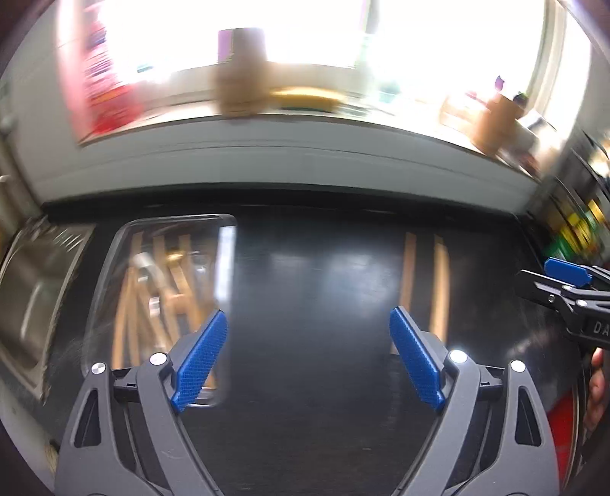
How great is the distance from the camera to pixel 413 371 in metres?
0.081

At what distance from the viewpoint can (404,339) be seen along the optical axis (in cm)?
9.5

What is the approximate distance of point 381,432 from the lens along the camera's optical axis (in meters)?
0.209

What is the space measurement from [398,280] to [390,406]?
0.195 meters

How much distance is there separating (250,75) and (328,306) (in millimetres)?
340

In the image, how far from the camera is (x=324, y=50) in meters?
0.303

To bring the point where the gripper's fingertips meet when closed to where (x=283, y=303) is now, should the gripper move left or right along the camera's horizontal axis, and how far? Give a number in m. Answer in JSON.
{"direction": "left", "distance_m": 0.030}

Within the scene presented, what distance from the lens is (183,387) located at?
6.3cm

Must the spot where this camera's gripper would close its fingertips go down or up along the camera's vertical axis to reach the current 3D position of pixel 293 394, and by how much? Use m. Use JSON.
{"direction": "down", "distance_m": 0.139}

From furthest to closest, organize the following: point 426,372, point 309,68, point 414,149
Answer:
point 414,149, point 309,68, point 426,372

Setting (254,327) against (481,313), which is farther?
(481,313)

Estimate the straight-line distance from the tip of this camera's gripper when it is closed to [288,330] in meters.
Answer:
0.176

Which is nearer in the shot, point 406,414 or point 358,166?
point 406,414

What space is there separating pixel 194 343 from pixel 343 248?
1.052 ft

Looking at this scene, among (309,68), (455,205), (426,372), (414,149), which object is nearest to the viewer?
(426,372)

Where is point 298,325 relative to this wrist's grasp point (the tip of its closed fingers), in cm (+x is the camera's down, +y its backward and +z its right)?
(6.7, -16.5, -0.9)

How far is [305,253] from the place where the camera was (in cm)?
36.9

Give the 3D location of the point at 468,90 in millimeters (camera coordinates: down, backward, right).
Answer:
(-293, -281, 304)

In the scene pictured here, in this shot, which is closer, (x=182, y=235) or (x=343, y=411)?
(x=343, y=411)

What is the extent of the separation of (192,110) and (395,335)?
0.420m

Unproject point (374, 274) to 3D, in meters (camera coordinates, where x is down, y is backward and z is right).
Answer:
(0.043, -0.355, 0.108)

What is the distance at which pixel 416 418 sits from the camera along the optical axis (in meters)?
0.219

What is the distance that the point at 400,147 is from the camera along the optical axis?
35.5 centimetres

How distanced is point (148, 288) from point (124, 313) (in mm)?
55

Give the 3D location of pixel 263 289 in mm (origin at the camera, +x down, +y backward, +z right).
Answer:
(58, -323, -59)

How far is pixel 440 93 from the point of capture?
0.296 m

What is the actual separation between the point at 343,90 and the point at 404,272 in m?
0.326
